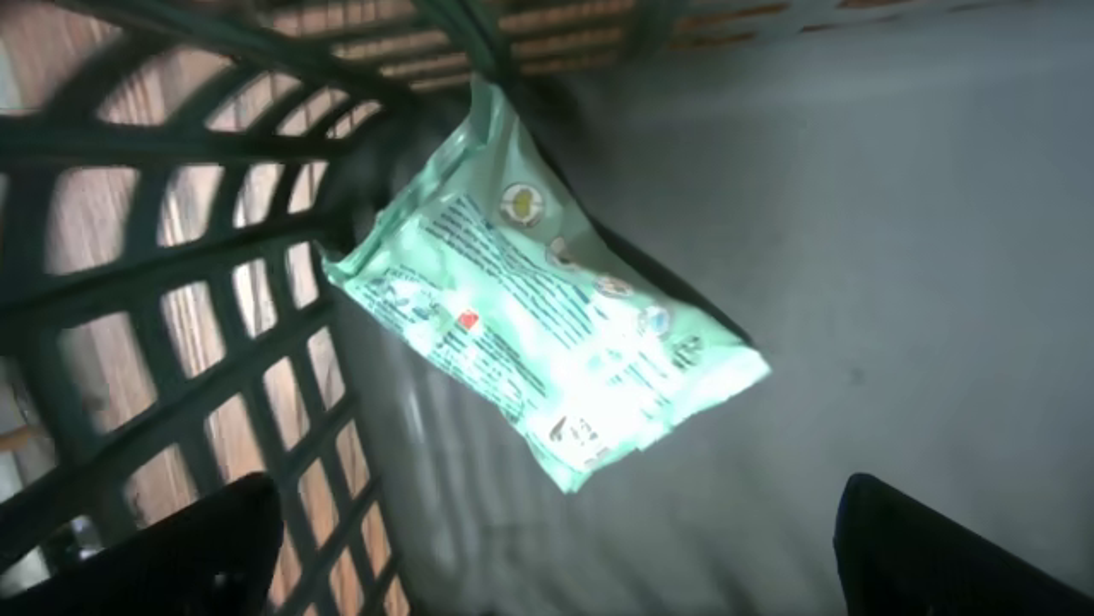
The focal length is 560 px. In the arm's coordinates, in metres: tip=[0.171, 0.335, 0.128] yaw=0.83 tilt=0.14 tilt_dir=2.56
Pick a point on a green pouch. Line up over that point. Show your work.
Green pouch: pixel (484, 272)
Going straight down, the gripper lands at: (552, 335)
Gap right in the image: about -0.020 m
Gap up in the image: about 0.021 m
Image right, in the arm's axes = (cos(yaw), sin(yaw)) = (cos(0.83), sin(0.83)) = (0.675, 0.738)
Image up, in the arm's axes = (-sin(yaw), cos(yaw)) = (-0.738, 0.675)
Move = gap right * image right + gap up * image up = -0.020 * (0.675, 0.738) + 0.021 * (-0.738, 0.675) = (-0.029, -0.001) m
Goal = tip + move = (0.171, 0.335) + (-0.029, -0.001) = (0.142, 0.334) m
Distance to move = sqrt((-0.029)^2 + (-0.001)^2) = 0.029 m
Already lined up (within 0.02 m)? 0.029 >= 0.02, so no
